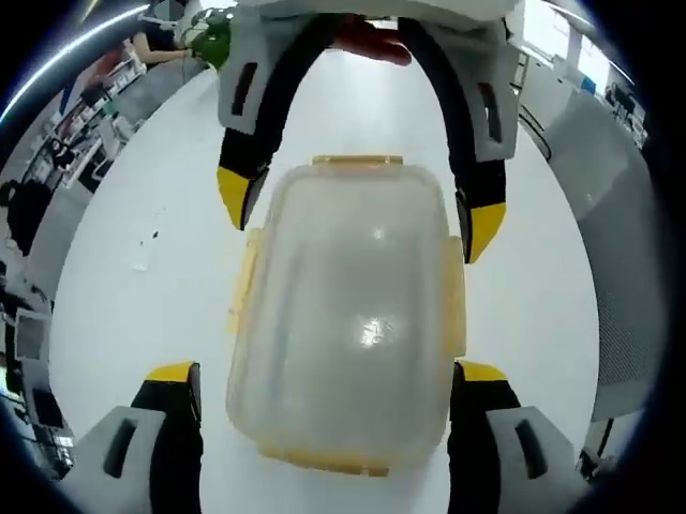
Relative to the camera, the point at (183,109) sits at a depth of 47.5 centimeters.
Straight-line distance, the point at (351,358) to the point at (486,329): 11.1 centimeters.
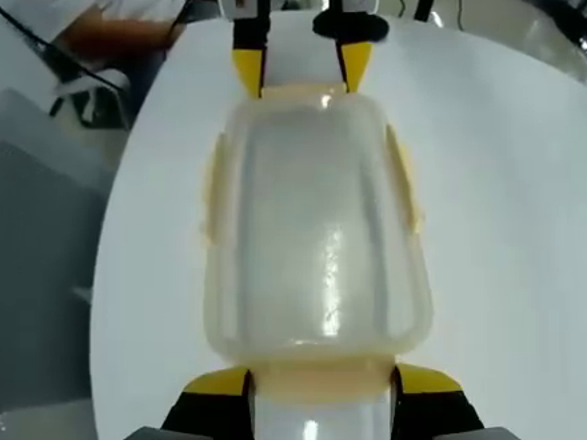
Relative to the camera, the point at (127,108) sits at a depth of 51.6 centimeters.
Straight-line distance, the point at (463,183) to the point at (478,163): 3.6 centimeters.
